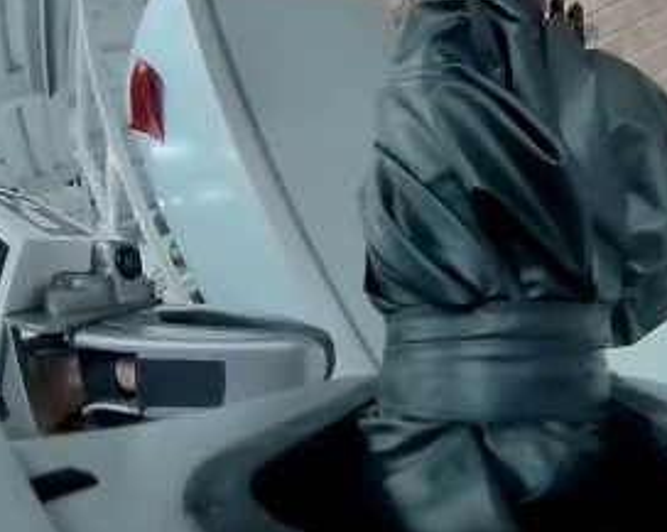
Can you see a black folded umbrella? Reply YES or NO.
YES.

